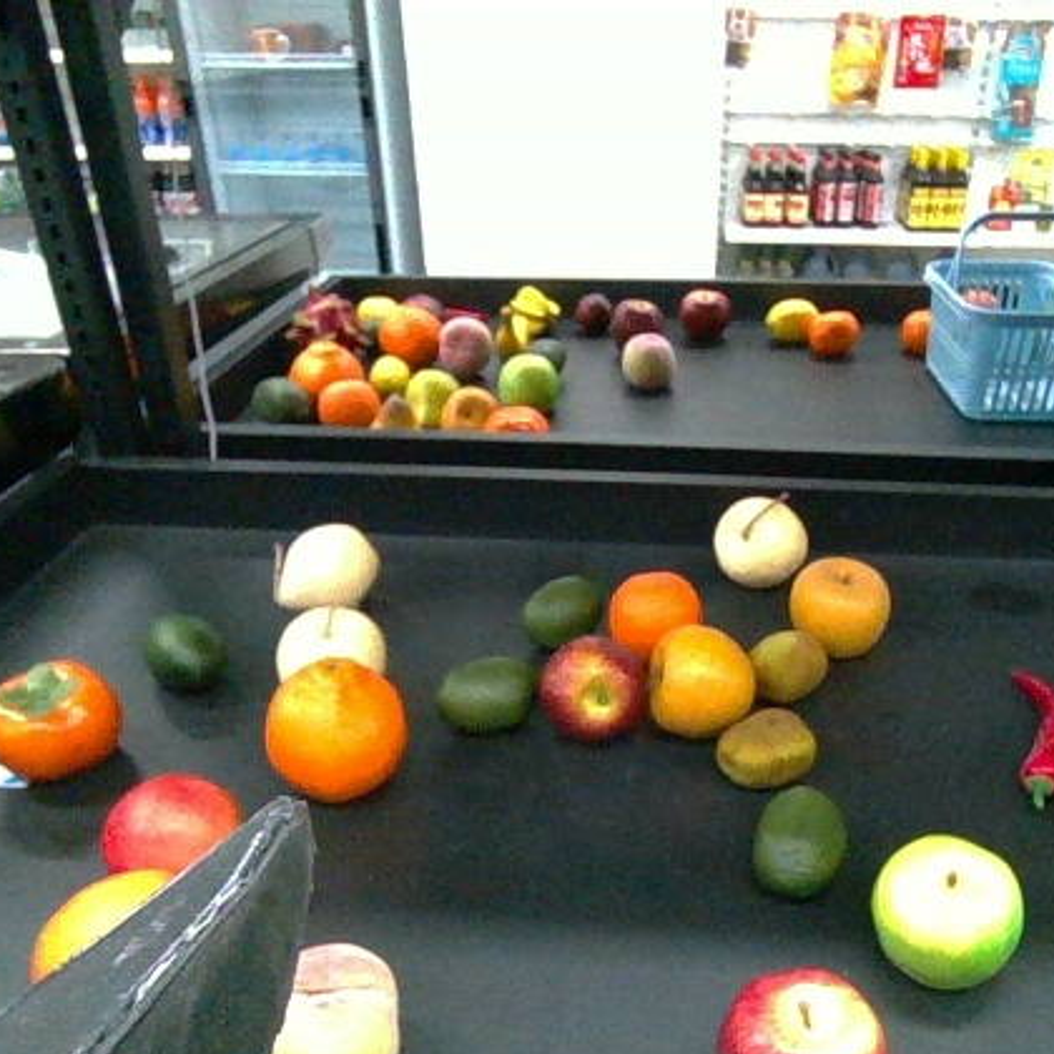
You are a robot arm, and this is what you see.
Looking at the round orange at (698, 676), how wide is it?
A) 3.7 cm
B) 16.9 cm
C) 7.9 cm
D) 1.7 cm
C)
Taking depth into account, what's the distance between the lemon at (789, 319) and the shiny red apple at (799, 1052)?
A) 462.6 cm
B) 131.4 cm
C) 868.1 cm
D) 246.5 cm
B)
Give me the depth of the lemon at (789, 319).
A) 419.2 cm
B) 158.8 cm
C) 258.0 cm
B)
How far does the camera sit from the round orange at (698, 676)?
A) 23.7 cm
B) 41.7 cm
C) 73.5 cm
C)
